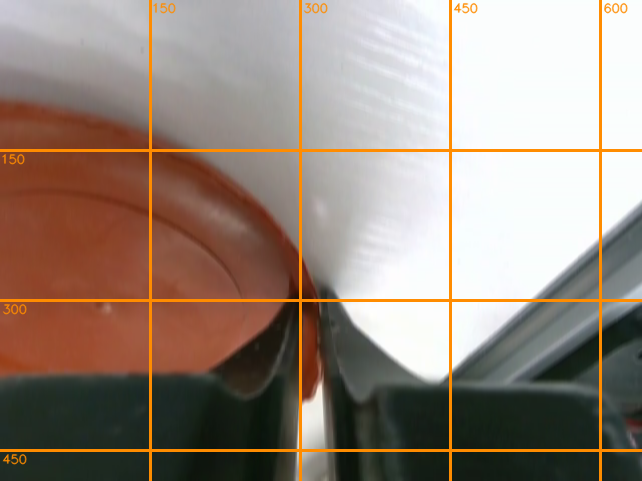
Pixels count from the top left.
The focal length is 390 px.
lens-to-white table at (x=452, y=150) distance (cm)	11
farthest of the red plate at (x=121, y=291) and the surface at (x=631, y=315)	surface at (x=631, y=315)
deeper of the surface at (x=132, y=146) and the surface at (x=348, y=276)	surface at (x=348, y=276)
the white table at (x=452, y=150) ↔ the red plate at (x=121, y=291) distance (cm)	11
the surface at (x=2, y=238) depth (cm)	11
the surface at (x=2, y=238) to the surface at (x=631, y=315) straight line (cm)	22
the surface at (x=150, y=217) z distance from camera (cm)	11
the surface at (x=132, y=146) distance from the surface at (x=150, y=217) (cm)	2
